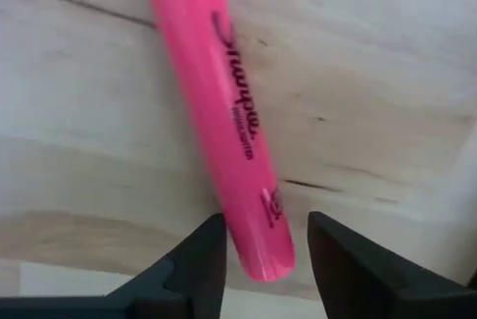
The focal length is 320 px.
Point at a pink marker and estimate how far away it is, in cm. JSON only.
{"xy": [193, 20], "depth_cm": 6.8}
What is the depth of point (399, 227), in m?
0.109
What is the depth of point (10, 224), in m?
0.094
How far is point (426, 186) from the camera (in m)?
0.103
